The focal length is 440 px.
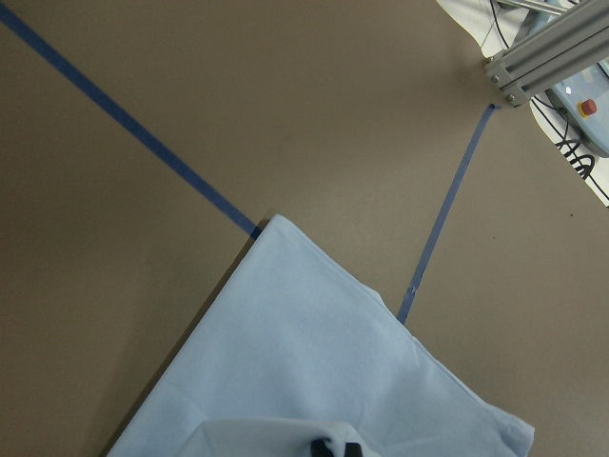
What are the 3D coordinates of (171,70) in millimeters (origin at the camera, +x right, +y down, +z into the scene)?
(-101, -121, 336)

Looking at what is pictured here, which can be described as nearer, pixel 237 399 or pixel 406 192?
pixel 237 399

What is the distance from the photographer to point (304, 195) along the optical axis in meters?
0.370

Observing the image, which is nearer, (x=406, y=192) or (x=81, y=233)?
(x=81, y=233)

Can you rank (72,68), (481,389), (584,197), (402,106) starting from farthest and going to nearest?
(584,197), (402,106), (481,389), (72,68)

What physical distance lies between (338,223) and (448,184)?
0.521 ft

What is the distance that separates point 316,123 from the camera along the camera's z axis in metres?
0.397

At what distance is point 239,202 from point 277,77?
0.125 meters

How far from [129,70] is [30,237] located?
0.450 feet

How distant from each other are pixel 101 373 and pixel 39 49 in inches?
8.39

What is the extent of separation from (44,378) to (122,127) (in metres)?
0.166

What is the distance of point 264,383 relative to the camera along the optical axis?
312 mm

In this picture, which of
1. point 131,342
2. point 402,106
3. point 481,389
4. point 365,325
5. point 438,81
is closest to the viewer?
point 131,342

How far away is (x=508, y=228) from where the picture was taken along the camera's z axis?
0.507 meters

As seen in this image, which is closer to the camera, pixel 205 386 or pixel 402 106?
pixel 205 386

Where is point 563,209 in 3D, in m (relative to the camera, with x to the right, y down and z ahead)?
(0.340, -0.028, 0.581)

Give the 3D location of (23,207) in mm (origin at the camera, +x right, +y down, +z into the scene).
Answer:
(-168, -14, 263)

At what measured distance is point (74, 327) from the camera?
10.27 inches

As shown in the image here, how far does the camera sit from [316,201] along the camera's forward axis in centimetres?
37.5

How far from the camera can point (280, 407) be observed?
314mm

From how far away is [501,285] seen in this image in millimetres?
476

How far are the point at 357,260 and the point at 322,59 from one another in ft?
0.637

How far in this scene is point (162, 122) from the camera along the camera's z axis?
322 mm
